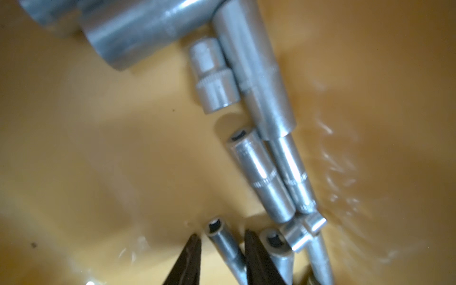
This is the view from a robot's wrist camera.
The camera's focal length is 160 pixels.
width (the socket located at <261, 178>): 15 millimetres
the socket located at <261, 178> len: 50 millimetres
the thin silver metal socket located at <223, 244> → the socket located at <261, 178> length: 40 millimetres
